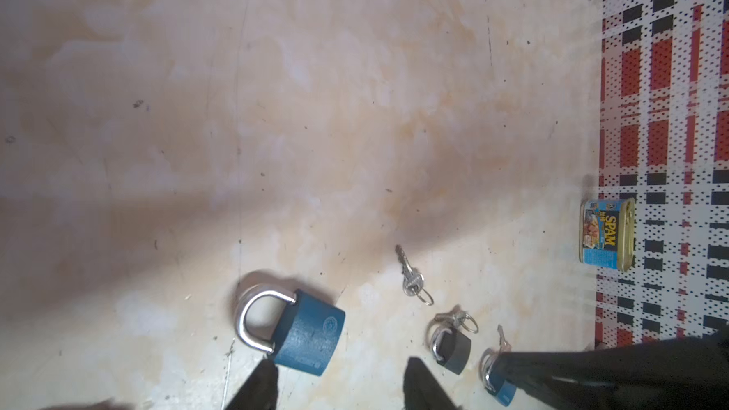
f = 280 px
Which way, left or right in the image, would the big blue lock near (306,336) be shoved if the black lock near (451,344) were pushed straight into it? left
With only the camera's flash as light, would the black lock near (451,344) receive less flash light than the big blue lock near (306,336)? yes
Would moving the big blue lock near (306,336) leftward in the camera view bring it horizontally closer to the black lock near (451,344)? no
